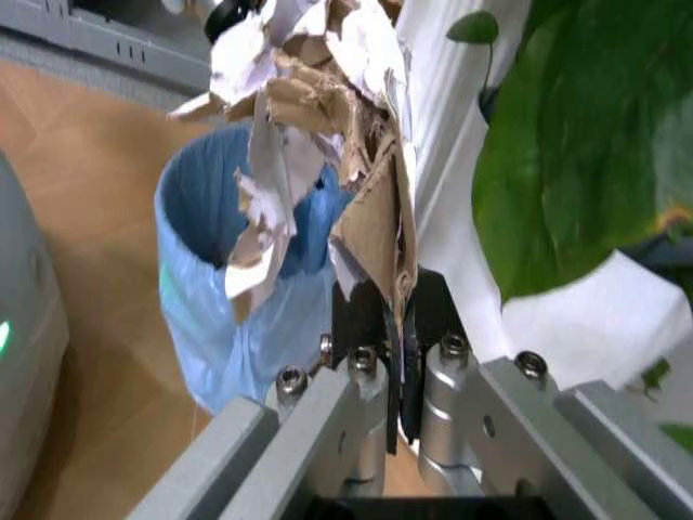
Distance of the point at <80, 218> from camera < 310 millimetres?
Nope
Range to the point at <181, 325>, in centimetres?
Around 30.5 centimetres
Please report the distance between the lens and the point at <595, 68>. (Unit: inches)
Around 10.7 inches
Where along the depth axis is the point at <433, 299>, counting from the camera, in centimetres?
Around 12.0 centimetres
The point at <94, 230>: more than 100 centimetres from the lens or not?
Nope
